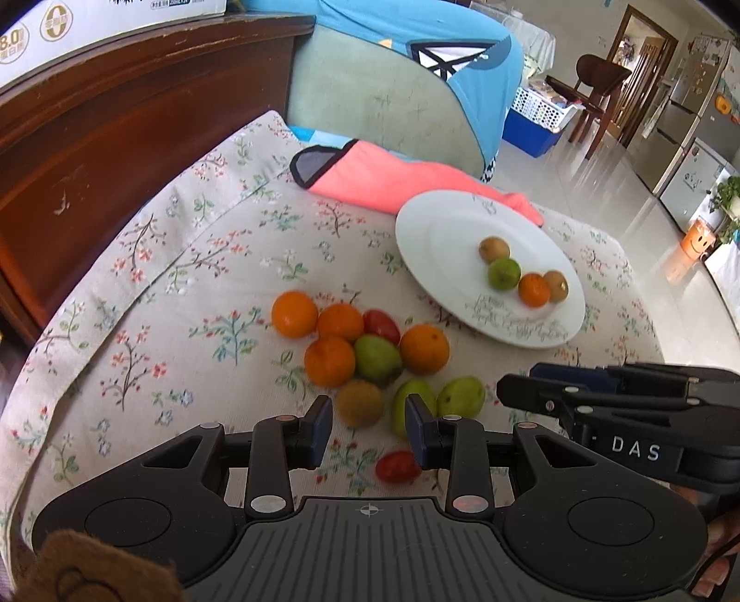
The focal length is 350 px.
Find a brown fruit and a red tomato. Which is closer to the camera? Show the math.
Brown fruit: at (360, 403), depth ≈ 18.8 cm
Red tomato: at (382, 325), depth ≈ 22.9 cm
Comparison: 18.8 < 22.9
Closer to the camera: brown fruit
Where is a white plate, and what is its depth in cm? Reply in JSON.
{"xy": [444, 232], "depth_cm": 32.6}
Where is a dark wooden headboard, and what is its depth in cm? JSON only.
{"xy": [116, 125], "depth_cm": 17.6}
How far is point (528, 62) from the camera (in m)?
1.207
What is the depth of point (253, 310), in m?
0.235
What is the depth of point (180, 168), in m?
0.277
